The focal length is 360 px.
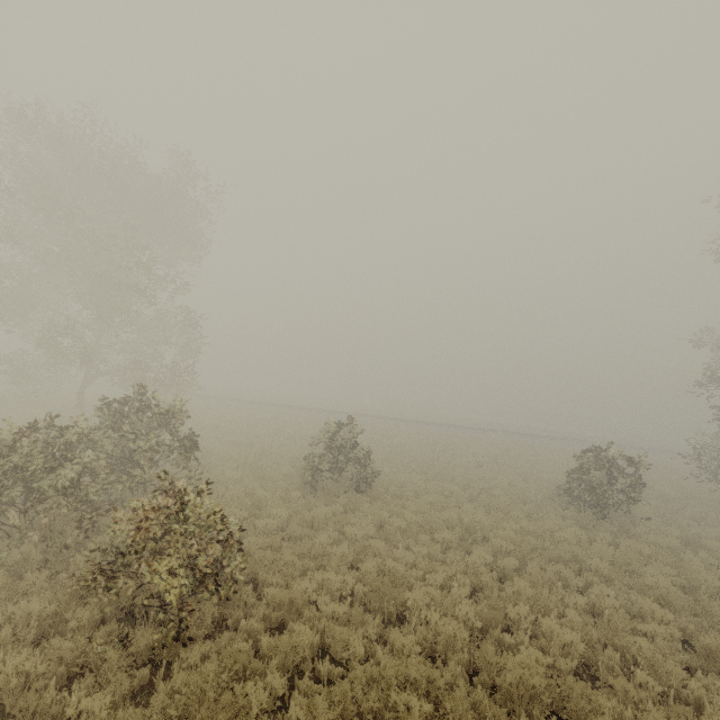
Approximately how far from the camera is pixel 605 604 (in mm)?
7934

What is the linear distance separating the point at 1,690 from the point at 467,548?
993 cm

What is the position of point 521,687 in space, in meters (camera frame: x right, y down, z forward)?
(2.40, 4.87, 5.34)

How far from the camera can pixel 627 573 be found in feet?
32.8

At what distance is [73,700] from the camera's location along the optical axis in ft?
15.0

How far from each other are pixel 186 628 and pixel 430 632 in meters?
4.10

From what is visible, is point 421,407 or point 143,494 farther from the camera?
point 421,407

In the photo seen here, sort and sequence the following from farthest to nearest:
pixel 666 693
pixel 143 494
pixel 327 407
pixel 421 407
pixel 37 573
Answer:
pixel 421 407
pixel 327 407
pixel 143 494
pixel 37 573
pixel 666 693

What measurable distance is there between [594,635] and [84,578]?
958 cm

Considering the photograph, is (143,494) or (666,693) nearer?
(666,693)

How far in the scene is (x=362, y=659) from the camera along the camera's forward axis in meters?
6.19

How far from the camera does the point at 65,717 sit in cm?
454

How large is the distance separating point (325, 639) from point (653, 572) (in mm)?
8752

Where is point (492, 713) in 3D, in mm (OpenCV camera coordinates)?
(1784, 4776, 4859)

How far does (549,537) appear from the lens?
1213 cm

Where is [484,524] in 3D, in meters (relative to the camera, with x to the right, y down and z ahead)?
(4.26, 5.65, 12.34)

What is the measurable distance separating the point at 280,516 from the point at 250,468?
16.9 ft

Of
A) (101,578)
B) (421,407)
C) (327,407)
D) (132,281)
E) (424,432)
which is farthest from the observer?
(421,407)

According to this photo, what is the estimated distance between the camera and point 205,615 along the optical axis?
20.8 ft

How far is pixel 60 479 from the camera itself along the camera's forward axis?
7.68m

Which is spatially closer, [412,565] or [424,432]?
[412,565]

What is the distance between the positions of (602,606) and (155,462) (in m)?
12.2
